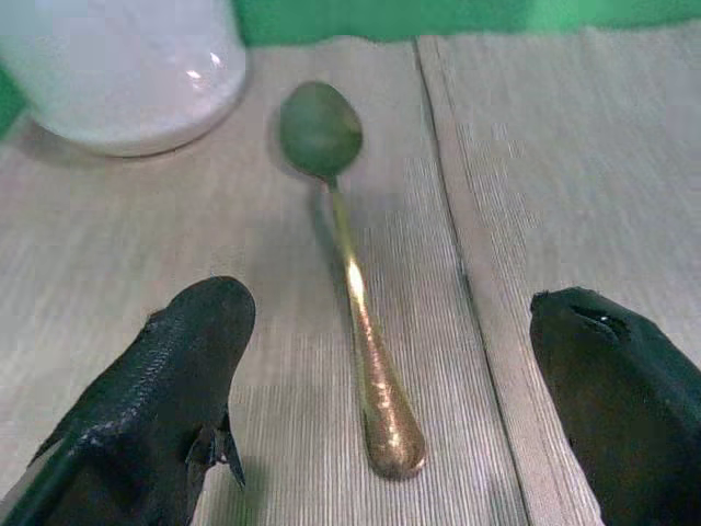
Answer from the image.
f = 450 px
So how far away from us is the slim gold metal spoon at (347, 273) in this picture? Roughly is fine.
Answer: About 0.19 metres from the camera.
At what distance from the camera does the spot at pixel (38, 294) appear? Roughly is fine.
Answer: Close to 0.19 metres.
Identify the one closer to the camera: the spot at pixel (176, 313) or the spot at pixel (443, 136).
Answer: The spot at pixel (176, 313), by the look of it.
